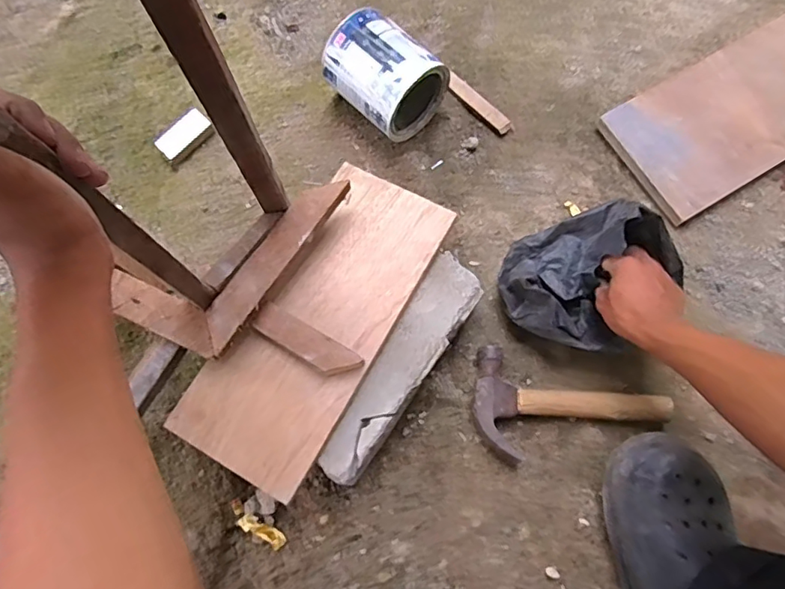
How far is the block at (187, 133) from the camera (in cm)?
73.0
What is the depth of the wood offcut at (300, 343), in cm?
53.3
